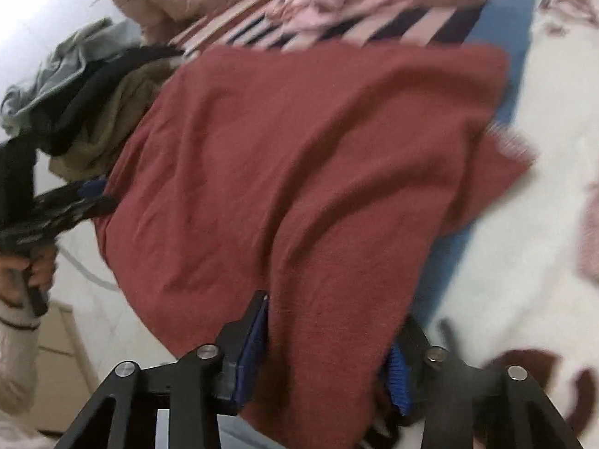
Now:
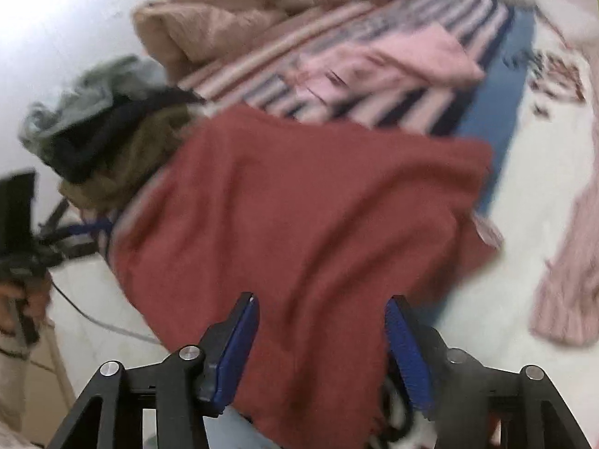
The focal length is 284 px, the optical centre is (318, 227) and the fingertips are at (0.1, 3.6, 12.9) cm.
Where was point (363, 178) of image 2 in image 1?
[353, 88]
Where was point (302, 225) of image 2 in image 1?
[280, 147]
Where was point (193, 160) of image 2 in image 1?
[167, 104]
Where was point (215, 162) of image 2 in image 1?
[188, 101]
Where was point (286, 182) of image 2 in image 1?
[264, 107]
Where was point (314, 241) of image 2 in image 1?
[293, 163]
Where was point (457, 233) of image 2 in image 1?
[474, 152]
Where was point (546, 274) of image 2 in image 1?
[591, 199]
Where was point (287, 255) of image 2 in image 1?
[261, 185]
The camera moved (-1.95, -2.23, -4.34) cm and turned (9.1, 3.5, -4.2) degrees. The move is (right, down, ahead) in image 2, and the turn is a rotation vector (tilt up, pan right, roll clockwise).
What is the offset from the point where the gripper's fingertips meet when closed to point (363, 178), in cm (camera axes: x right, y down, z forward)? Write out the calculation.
In image 1: (353, 88)
Lens distortion: too large to triangulate
Depth by eye ≈ 23.1 cm
Right of the camera ≈ 3.8 cm
Down from the camera ≈ -4.1 cm
From the fingertips = (right, down, depth) - fingertips = (3.8, -4.1, 23.1) - (0.1, 3.6, 12.9) = (3.7, -7.7, 10.2) cm
Would closing now pinch that exact spot? no
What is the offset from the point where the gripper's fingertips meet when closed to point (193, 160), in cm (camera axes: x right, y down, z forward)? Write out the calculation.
In image 1: (167, 104)
Lens distortion: too large to triangulate
Depth by eye ≈ 29.8 cm
Right of the camera ≈ -14.3 cm
Down from the camera ≈ -7.8 cm
From the fingertips = (right, down, depth) - fingertips = (-14.3, -7.8, 29.8) - (0.1, 3.6, 12.9) = (-14.4, -11.4, 16.9) cm
Would closing now pinch that exact spot? no
